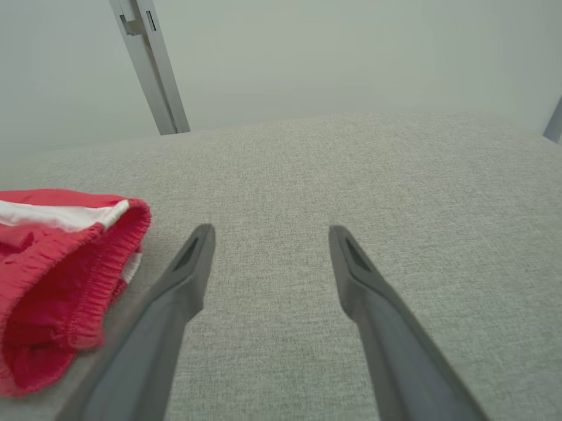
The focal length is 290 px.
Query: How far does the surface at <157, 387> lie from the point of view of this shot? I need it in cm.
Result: 6.1 cm
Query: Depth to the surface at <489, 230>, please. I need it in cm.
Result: 20.7 cm
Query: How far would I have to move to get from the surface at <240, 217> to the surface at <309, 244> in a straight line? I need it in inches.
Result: 2.4 in
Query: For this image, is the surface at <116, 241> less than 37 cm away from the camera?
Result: yes
